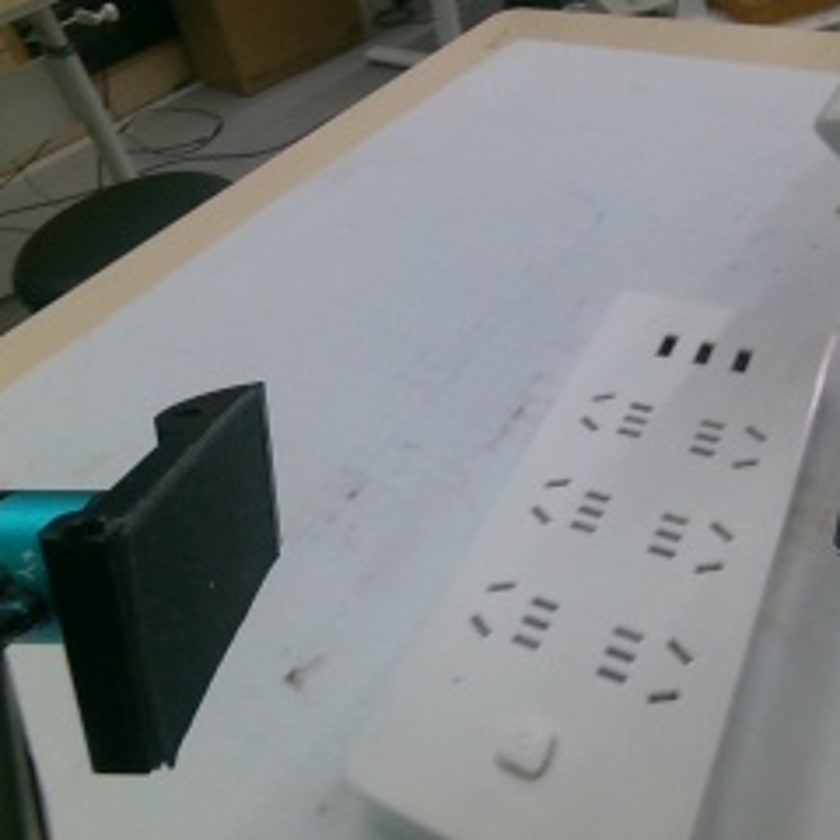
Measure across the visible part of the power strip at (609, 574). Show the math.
True size ≈ 8.4 cm
Edges: (481, 536), (755, 619)
Apparent size = √((755 - 481)² + (619 - 536)²) = 286 px
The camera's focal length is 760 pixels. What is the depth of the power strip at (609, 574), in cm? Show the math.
Depth = focal length × true size / apparent size = 760 × 8.4 / 286 = 22.3 cm
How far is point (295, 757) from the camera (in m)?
0.229
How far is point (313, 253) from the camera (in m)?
0.429
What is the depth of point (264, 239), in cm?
44.7
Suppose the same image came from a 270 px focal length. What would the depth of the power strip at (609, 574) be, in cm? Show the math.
Depth = focal length × true size / apparent size = 270 × 8.4 / 286 = 7.9 cm
